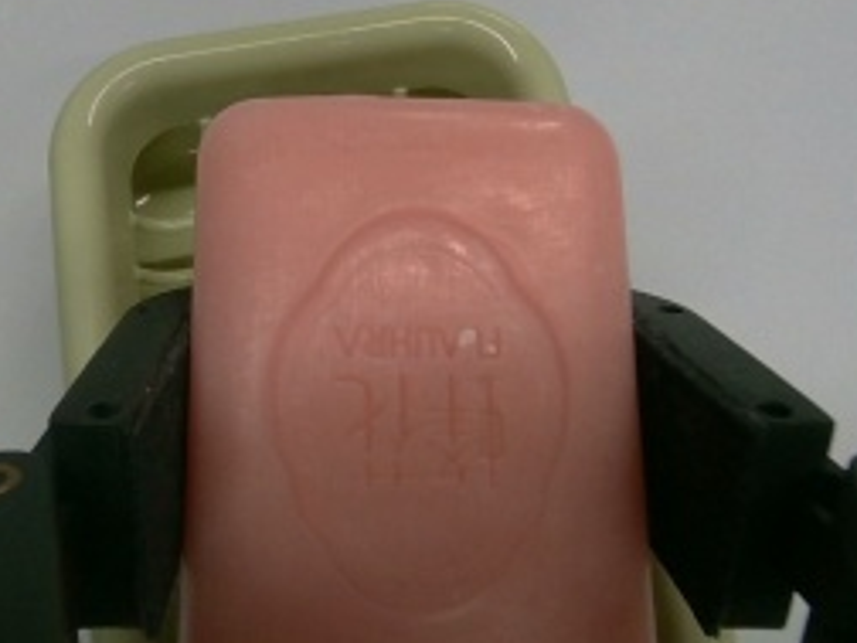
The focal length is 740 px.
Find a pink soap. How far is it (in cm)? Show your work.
Pixel: (416, 546)
Opposite edges: (192, 403), (634, 403)
Apparent size = 634 - 192 = 442 px
Physical size ~ 4.9 cm
Distance from the camera = focal length * physical size / apparent size = 740 * 4.9 / 442 = 8.2 cm
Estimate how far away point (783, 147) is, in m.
0.154
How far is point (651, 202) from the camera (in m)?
0.150
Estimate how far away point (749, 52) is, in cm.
16.0
